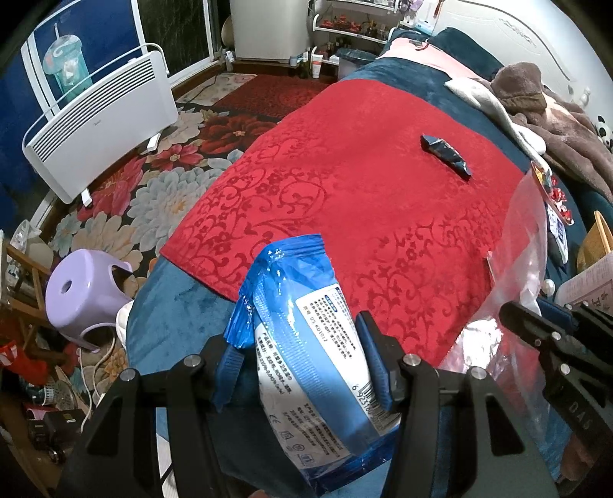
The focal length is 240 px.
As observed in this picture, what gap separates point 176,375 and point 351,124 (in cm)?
29.9

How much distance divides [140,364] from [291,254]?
0.185 meters

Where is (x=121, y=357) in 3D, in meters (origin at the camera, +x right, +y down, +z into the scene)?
(-0.598, 0.329, 0.538)

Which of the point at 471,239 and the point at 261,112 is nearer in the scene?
the point at 471,239

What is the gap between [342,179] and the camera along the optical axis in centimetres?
20.4

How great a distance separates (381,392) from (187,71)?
6.483 ft

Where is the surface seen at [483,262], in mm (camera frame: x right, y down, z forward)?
(175, 6, 184)

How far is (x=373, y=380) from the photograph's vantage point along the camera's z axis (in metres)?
0.079

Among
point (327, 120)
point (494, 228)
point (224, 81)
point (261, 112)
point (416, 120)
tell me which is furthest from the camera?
point (224, 81)

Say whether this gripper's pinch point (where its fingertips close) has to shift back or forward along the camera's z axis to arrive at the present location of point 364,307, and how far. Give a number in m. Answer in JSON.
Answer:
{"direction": "forward", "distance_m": 0.022}

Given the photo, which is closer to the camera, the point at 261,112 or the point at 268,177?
the point at 268,177

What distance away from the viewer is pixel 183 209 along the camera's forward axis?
2.561ft

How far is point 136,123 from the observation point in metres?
0.760

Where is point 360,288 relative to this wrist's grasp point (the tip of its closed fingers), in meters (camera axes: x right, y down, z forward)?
(0.038, -0.013, 0.028)

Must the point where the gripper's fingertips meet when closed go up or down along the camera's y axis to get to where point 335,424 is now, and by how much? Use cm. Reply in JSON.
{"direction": "down", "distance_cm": 2.8}

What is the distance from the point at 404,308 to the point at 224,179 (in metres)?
0.202

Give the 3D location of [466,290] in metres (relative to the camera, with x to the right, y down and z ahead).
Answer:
(0.139, 0.029, 0.168)

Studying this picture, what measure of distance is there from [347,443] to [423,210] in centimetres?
19.7

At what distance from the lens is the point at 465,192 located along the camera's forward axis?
0.222 meters

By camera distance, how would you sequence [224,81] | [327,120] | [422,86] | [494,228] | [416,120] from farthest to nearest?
[224,81]
[422,86]
[416,120]
[327,120]
[494,228]

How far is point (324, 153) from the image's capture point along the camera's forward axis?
222mm

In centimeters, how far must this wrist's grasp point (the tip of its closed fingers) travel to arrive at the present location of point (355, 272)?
5.4

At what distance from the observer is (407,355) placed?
7.8 cm

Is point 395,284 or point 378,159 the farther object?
point 378,159

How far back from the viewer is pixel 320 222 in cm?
17.9

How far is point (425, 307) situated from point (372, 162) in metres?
0.149

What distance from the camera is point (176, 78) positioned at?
1.115 metres
